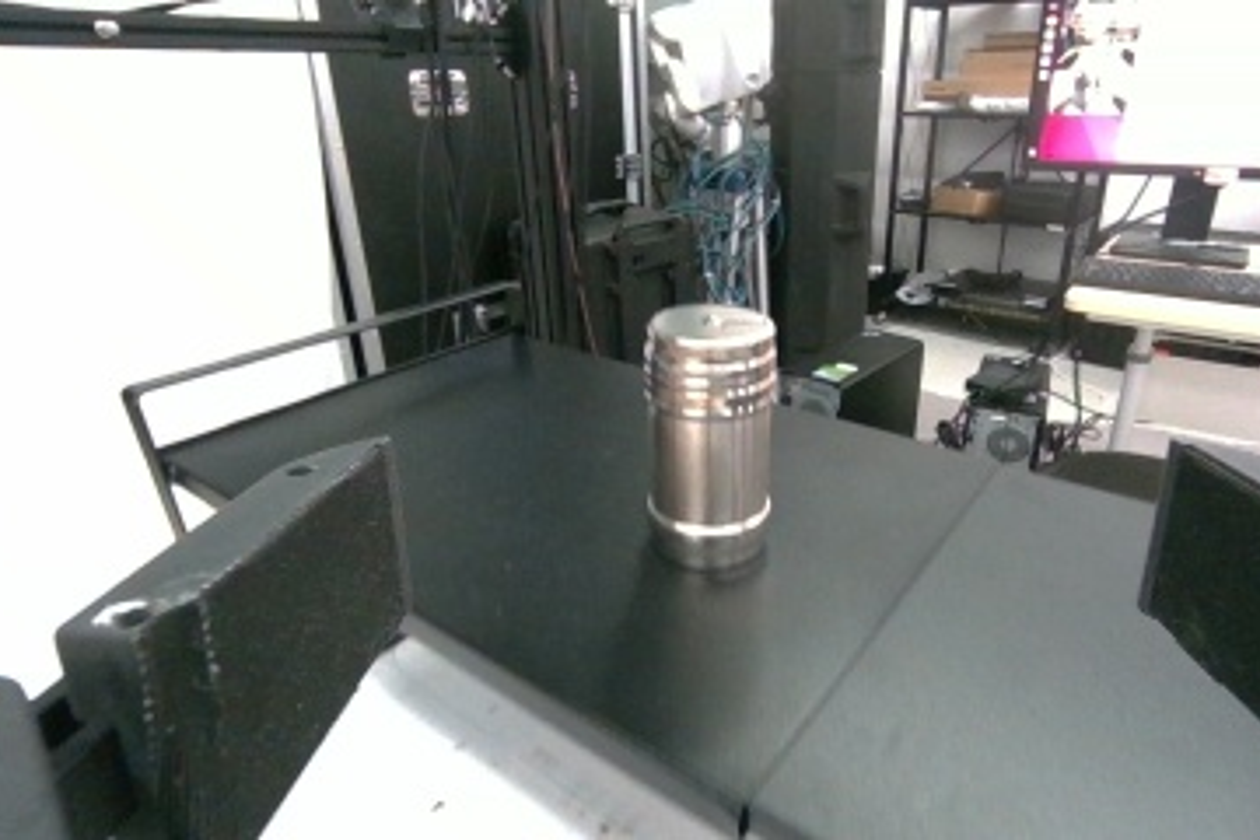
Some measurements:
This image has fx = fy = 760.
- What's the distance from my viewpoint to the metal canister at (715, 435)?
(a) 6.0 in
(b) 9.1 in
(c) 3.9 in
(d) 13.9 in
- b
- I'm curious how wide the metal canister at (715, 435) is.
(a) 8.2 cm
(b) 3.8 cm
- b
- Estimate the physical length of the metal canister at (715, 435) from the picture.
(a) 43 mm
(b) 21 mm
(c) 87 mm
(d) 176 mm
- c
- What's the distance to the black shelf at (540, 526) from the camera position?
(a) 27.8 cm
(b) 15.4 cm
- a
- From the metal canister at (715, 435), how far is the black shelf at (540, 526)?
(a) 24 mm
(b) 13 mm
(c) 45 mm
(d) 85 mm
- d
